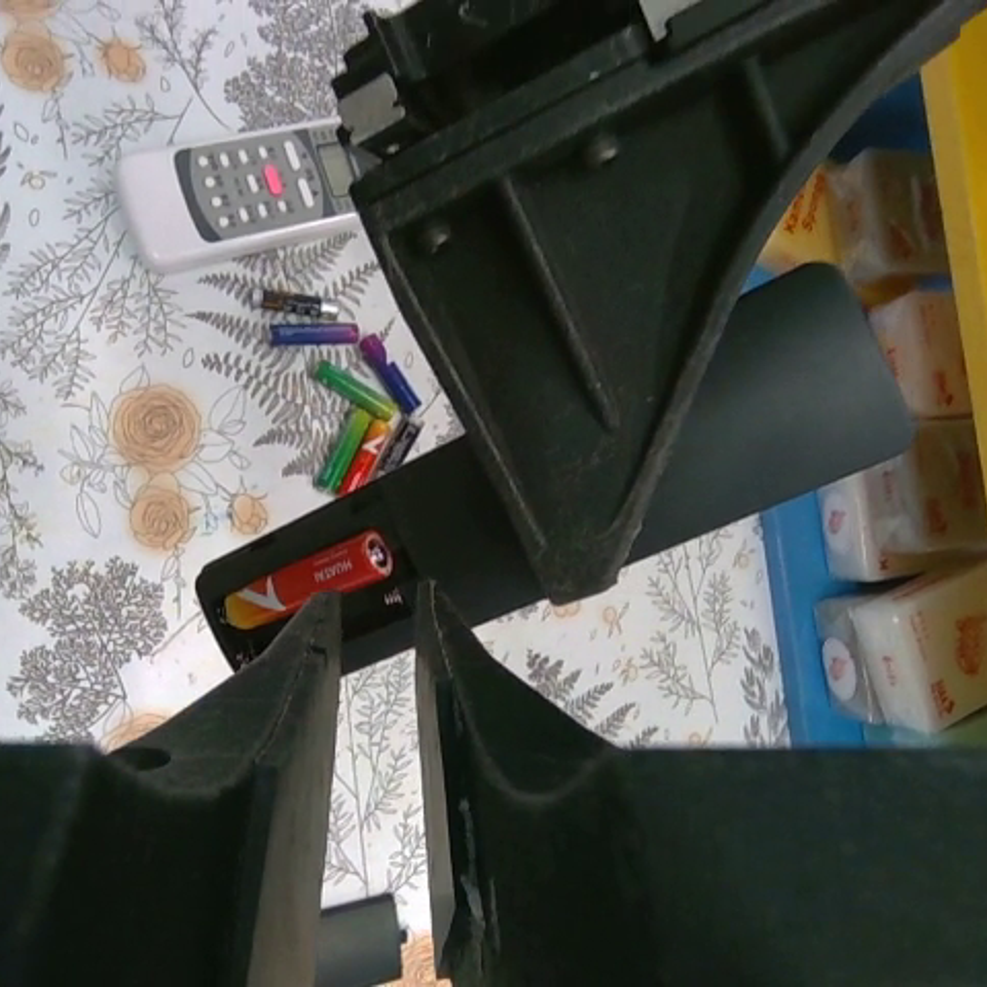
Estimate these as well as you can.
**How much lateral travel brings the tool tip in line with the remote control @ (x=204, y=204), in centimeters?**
Left by 8.2 centimeters

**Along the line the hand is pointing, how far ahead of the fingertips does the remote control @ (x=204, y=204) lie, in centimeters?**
25.6 centimeters

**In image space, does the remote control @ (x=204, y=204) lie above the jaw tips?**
Yes

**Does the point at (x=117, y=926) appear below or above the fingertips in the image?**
Below

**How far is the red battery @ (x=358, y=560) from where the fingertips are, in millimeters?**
25 millimeters

